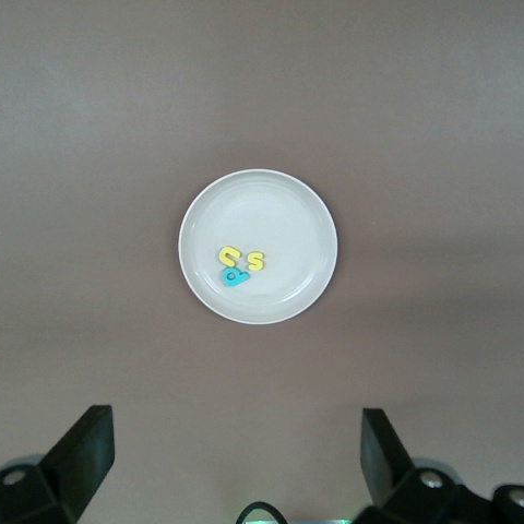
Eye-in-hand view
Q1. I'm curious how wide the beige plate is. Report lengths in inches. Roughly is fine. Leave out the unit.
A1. 8

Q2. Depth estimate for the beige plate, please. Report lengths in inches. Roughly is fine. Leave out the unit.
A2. 21

